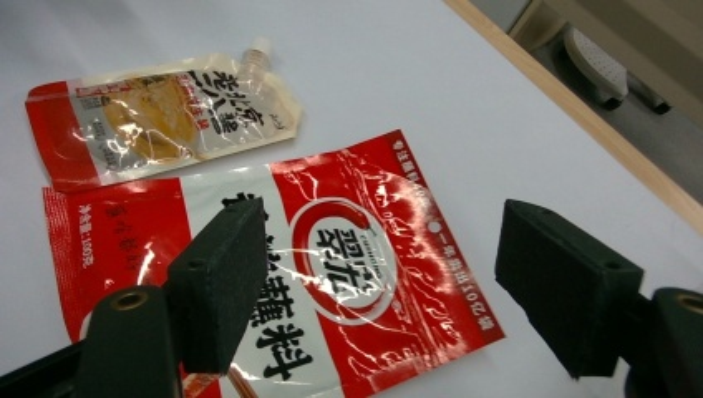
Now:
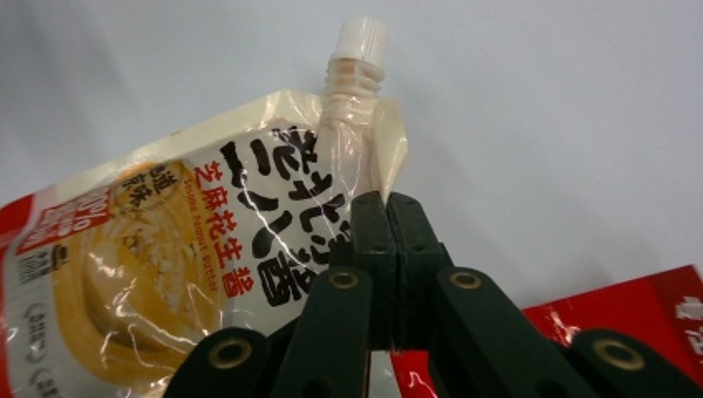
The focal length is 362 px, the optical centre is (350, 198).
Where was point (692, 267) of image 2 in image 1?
[399, 130]
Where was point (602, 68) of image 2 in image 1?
[383, 67]
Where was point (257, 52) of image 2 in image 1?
[202, 35]
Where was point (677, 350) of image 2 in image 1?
[393, 157]
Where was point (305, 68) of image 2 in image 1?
[231, 46]
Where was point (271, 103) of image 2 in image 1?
[211, 58]
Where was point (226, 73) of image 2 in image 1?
[184, 43]
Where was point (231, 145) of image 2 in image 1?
[192, 71]
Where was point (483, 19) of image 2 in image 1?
[327, 38]
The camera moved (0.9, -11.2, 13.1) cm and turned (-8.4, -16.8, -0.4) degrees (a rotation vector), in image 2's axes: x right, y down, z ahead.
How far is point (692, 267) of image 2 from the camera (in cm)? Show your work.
In image 1: (399, 130)
Lens distortion: small
Without the rotation = (399, 130) rotated by (8.4, 16.8, 0.4) degrees = (521, 64)
Disparity in y = 64 - 267 = -203 px
Pixels from centre = 64 - 198 = -134 px
Depth = (focal length * move down - pixels from centre * move ahead) / disparity = (362 * (-11.2) - (-134) * 13.1) / (-203) = (-4054.4 - (-1755.4)) / (-203) = -2299 / (-203) = 11.3 cm
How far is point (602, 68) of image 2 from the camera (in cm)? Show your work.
In image 1: (383, 67)
Lens distortion: small
Without the rotation = (383, 67) rotated by (8.4, 16.8, 0.4) degrees = (505, -10)
Disparity in x = 505 - 602 = -97 px
Pixels from centre = 505 - 350 = 155 px
Depth = (focal length * move right - pixels from centre * move ahead) / disparity = (362 * 0.9 - 155 * 13.1) / (-97) = (325.8 - 2030.5) / (-97) = -1704.7 / (-97) = 17.6 cm
